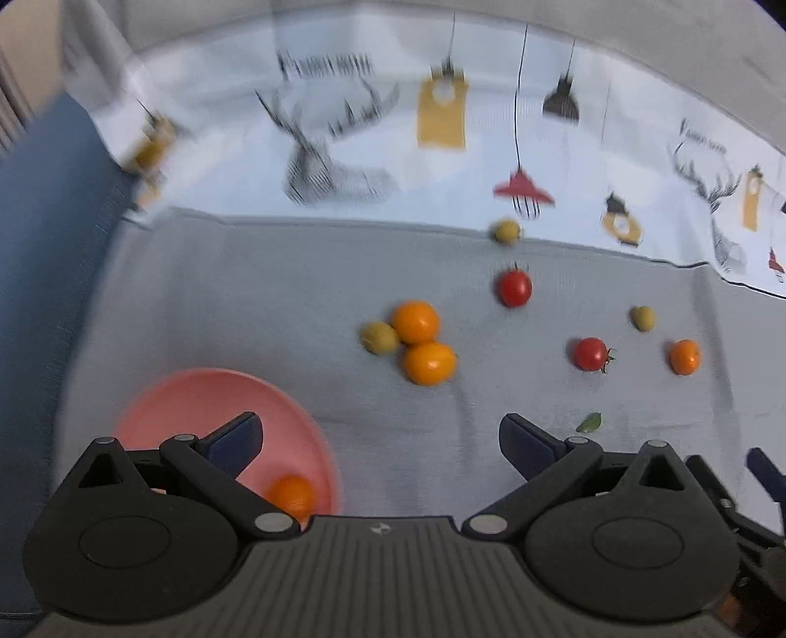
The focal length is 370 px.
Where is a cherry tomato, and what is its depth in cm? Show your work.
Position in the image: (514, 284)
Edges: (508, 270), (520, 306)
Size in the image = √((520 − 508)² + (306 − 270)²) = 38 px
Actual size ≈ 3.5 cm
Depth = focal length × actual size ÷ size in the image = 370 × 3.5 ÷ 38 = 34.1 cm
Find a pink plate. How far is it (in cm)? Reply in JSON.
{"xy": [195, 402], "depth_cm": 27.0}
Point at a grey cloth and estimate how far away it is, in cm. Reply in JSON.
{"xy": [274, 300], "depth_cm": 32.8}
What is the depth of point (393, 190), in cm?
38.6
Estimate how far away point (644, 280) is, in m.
0.353
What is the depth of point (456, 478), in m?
0.268
